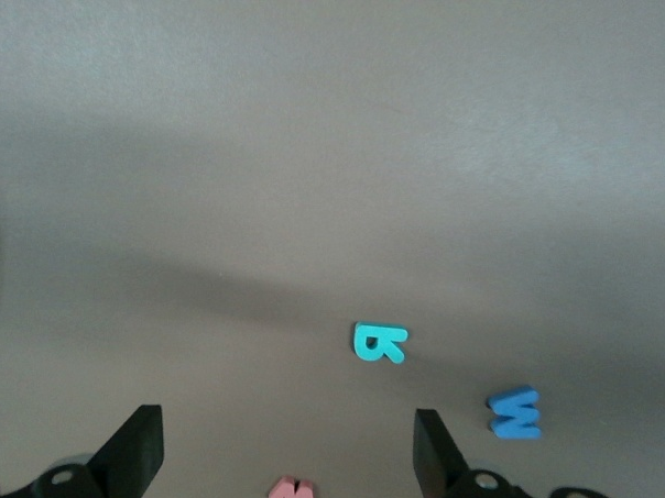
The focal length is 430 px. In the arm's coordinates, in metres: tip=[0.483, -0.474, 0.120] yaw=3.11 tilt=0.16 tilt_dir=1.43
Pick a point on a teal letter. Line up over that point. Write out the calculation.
Teal letter: at (380, 343)
Where the gripper would land: (303, 315)
Offset right in the picture ≈ 0.050 m
Offset up in the picture ≈ -0.017 m
Picture right, in the arm's axes = (cos(yaw), sin(yaw)) = (cos(3.11), sin(3.11)) = (-1.000, 0.032)
Picture up, in the arm's axes = (-sin(yaw), cos(yaw)) = (-0.032, -1.000)
Move = offset right * picture right + offset up * picture up = 0.050 * (-1.000, 0.032) + (-0.017) * (-0.032, -1.000) = (-0.049, 0.019) m
Target = tip + move = (0.483, -0.474) + (-0.049, 0.019) = (0.434, -0.455) m
Length of the move = sqrt((-0.049)^2 + 0.019^2) = 0.053 m
Lined up before moving (within 0.02 m)? 0.053 >= 0.02, so no
